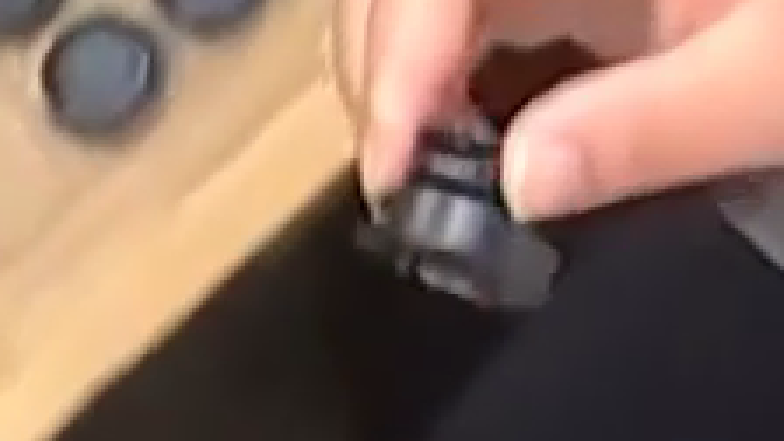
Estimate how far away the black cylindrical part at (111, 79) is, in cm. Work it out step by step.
Endpoints: (103, 15), (103, 141)
True span ≈ 3.0 cm
Span in pixels = 141 − 15 = 126 px
Focal length ≈ 2030 px
Depth = focal length × true span ÷ span in pixels = 2030 × 3.0 ÷ 126 = 48.3 cm
